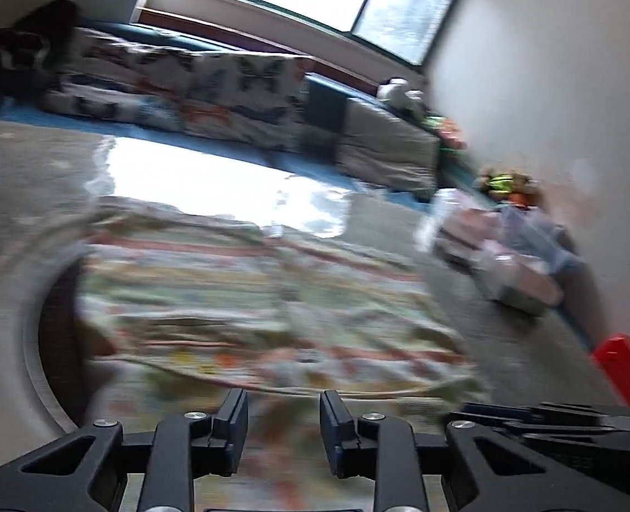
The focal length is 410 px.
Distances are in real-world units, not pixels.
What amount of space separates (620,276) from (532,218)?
20.36 inches

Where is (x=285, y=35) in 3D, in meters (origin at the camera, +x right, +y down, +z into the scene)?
(-0.170, -1.464, 2.441)

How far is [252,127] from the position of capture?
70.88 inches

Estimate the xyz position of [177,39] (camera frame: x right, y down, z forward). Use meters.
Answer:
(-0.611, -1.028, 1.654)

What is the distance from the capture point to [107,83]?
4.843 ft

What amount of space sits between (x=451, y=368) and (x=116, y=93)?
1642mm

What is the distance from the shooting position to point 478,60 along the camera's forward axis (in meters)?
2.486

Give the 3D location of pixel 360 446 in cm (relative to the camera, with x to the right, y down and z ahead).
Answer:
(1.2, 4.7, 9.5)

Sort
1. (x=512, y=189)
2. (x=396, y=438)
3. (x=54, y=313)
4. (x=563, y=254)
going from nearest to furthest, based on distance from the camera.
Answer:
(x=396, y=438) → (x=54, y=313) → (x=563, y=254) → (x=512, y=189)

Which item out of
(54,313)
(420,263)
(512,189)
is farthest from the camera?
(512,189)

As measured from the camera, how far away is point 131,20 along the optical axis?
162.1cm

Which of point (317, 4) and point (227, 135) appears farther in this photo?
point (317, 4)

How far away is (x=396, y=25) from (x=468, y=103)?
838 millimetres

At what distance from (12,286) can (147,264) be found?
0.107 m

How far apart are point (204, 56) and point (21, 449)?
1.829 metres

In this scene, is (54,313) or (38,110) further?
(38,110)

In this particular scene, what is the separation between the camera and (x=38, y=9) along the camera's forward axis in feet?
4.010

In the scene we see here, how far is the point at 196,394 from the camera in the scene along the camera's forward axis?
0.664ft

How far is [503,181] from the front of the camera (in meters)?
2.085

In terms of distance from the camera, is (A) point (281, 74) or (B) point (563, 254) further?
(A) point (281, 74)

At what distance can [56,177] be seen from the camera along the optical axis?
1.129 ft

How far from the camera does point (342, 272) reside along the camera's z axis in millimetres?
402

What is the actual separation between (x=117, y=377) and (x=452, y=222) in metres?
0.612
